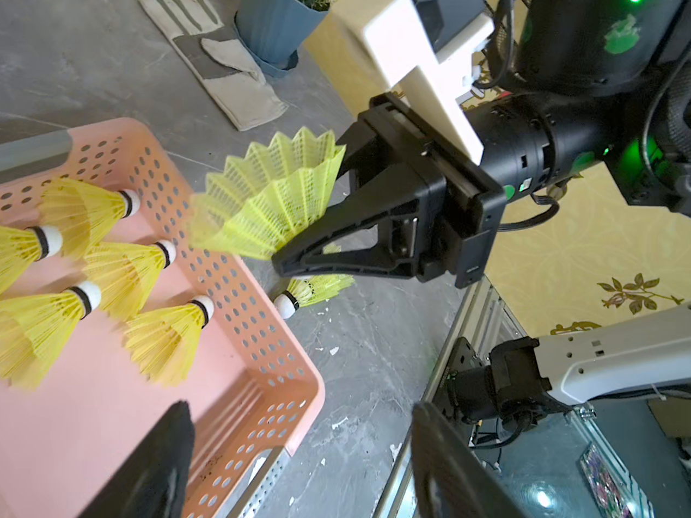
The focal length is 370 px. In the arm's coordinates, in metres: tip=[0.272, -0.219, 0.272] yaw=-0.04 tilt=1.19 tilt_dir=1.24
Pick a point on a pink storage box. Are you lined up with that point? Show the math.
Pink storage box: pixel (26, 451)
Where the gripper would land if it went straight down: (90, 472)
Offset right in the picture ≈ -0.043 m
Offset up in the picture ≈ 0.010 m
Picture right, in the arm's axes = (cos(yaw), sin(yaw)) = (cos(-0.04), sin(-0.04)) = (0.999, -0.040)
Picture up, in the arm's axes = (-sin(yaw), cos(yaw)) = (0.040, 0.999)
Move = offset right × picture right + offset up × picture up = -0.043 × (0.999, -0.040) + 0.010 × (0.040, 0.999) = (-0.043, 0.012) m
Goal = tip + move = (0.272, -0.219) + (-0.043, 0.012) = (0.229, -0.207) m
Distance to move = √((-0.043)² + 0.012²) = 0.045 m
Lined up (within 0.02 m)? 0.045 ≥ 0.02, so no
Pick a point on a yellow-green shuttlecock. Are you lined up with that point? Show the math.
Yellow-green shuttlecock: pixel (265, 200)
Where the gripper would land if it went straight down: (90, 472)
Offset right in the picture ≈ -0.003 m
Offset up in the picture ≈ 0.078 m
Picture right, in the arm's axes = (cos(yaw), sin(yaw)) = (cos(-0.04), sin(-0.04)) = (0.999, -0.040)
Picture up, in the arm's axes = (-sin(yaw), cos(yaw)) = (0.040, 0.999)
Move = offset right × picture right + offset up × picture up = -0.003 × (0.999, -0.040) + 0.078 × (0.040, 0.999) = (0.000, 0.078) m
Goal = tip + move = (0.272, -0.219) + (0.000, 0.078) = (0.272, -0.141) m
Distance to move = √(0.000² + 0.078²) = 0.078 m
Lined up (within 0.02 m)? 0.078 ≥ 0.02, so no
